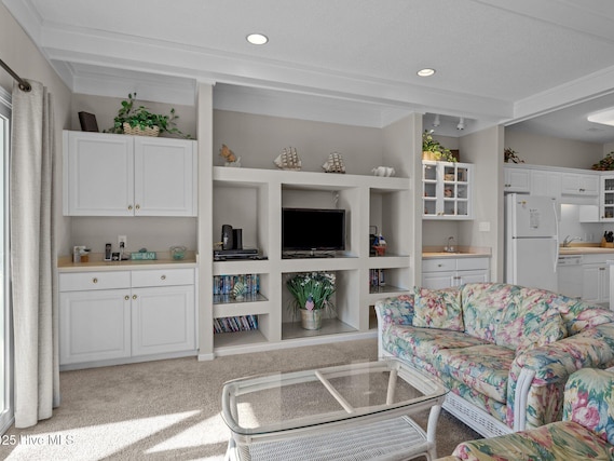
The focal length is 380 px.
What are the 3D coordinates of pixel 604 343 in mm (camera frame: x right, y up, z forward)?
(1516, -576, 1881)

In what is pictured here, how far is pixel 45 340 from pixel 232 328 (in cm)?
199

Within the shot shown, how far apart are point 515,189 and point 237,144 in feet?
12.0

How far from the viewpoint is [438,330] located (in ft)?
9.18

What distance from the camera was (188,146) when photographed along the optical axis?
3.57m

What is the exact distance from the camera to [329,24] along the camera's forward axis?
2.75 m

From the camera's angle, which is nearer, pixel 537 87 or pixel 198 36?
pixel 198 36

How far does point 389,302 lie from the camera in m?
3.04

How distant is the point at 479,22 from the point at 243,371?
3232 mm

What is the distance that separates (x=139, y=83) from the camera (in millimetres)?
3833

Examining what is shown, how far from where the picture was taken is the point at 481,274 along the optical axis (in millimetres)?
4657

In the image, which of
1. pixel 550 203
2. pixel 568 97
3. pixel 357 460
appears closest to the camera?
pixel 357 460

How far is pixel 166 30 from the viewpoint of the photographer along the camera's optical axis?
2914 mm

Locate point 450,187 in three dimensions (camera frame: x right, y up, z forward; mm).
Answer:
(1858, 558, 4853)

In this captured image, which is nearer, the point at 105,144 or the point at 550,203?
the point at 105,144

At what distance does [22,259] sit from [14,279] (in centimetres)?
11

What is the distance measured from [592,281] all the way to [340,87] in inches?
186

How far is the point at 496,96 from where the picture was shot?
165 inches

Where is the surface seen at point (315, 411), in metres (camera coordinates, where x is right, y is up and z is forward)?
(0.04, -0.78, 1.65)

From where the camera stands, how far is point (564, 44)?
2.95 m

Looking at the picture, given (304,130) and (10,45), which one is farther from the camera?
(304,130)

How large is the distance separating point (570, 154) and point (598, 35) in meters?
4.13

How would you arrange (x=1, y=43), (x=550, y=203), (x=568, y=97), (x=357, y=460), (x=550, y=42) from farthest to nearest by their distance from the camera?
(x=550, y=203) → (x=568, y=97) → (x=550, y=42) → (x=1, y=43) → (x=357, y=460)
